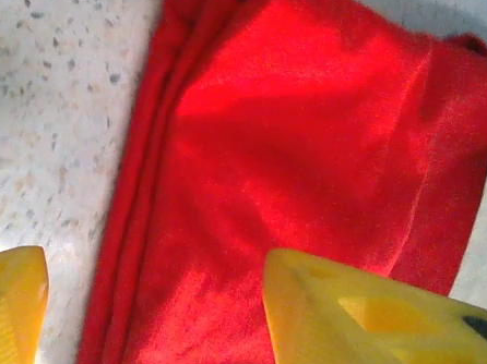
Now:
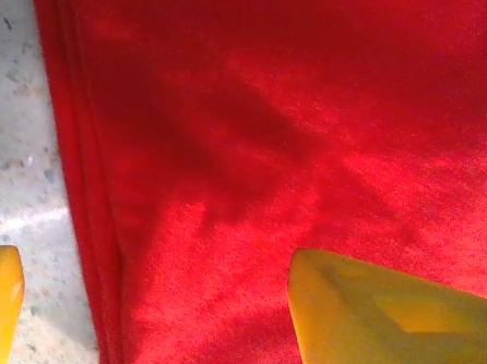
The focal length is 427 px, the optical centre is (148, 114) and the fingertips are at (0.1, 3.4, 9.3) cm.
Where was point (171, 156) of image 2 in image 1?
[195, 239]
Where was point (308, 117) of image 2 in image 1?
[278, 226]
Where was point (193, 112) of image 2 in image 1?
[216, 212]
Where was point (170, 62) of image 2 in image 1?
[212, 177]
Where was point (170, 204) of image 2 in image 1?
[185, 272]
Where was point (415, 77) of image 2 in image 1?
[340, 210]
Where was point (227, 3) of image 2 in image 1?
[255, 147]
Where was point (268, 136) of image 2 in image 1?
[253, 235]
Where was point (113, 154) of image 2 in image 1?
[160, 230]
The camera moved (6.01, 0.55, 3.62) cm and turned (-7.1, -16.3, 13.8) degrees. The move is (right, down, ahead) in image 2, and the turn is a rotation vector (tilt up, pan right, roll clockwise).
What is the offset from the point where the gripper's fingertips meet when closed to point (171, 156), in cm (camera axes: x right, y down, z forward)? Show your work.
Same point in image 1: (195, 239)
Lens distortion: small
Corrected for the turn = (195, 239) rotated by (7.1, 16.3, -13.8) degrees = (346, 161)
Disparity in x = 346 - 171 = 175 px
Pixels from centre = 346 - 148 = 198 px
Depth = (focal length * move right - pixels from centre * move ahead) / disparity = (427 * 6.01 - 198 * 3.62) / 175 = (2566.27 - 716.76) / 175 = 1849.51 / 175 = 10.6 cm
Right of the camera = (x - centre x) * depth / focal length = (171 - 148) * 10.6 / 427 = 0.6 cm
Down from the camera = (y - centre y) * depth / focal length = (156 - 114) * 10.6 / 427 = 1.0 cm
Offset = (right, down, depth) - fingertips = (0.6, 1.0, 10.6) - (0.1, 3.4, 9.3) = (0.5, -2.4, 1.3) cm
Between the fingers? no
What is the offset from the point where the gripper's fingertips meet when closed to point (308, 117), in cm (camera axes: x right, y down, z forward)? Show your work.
Same point in image 1: (278, 226)
Lens distortion: small
Corrected for the turn = (278, 226) rotated by (7.1, 16.3, -13.8) degrees = (443, 129)
Disparity in x = 443 - 308 = 135 px
Pixels from centre = 443 - 148 = 295 px
Depth = (focal length * move right - pixels from centre * move ahead) / disparity = (427 * 6.01 - 295 * 3.62) / 135 = (2566.27 - 1067.9) / 135 = 1498.37 / 135 = 11.1 cm
Right of the camera = (x - centre x) * depth / focal length = (308 - 148) * 11.1 / 427 = 4.2 cm
Down from the camera = (y - centre y) * depth / focal length = (117 - 114) * 11.1 / 427 = 0.1 cm
Offset = (right, down, depth) - fingertips = (4.2, 0.1, 11.1) - (0.1, 3.4, 9.3) = (4.1, -3.3, 1.8) cm
Between the fingers? no
